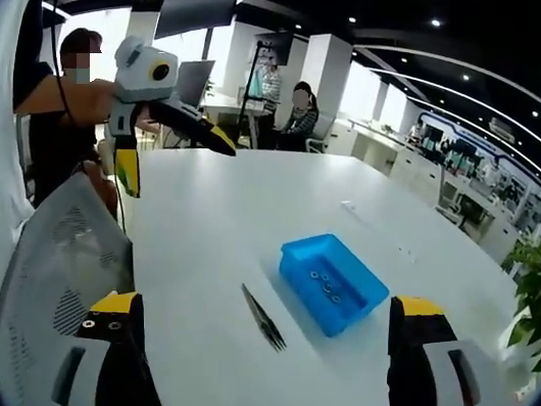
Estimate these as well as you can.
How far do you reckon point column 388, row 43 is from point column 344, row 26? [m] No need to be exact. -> 0.9m
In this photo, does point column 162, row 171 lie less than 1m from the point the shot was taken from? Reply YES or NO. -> YES
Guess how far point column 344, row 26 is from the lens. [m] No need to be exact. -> 2.8m
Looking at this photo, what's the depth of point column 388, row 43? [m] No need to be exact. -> 2.8m
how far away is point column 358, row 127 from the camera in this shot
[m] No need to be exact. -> 3.3m
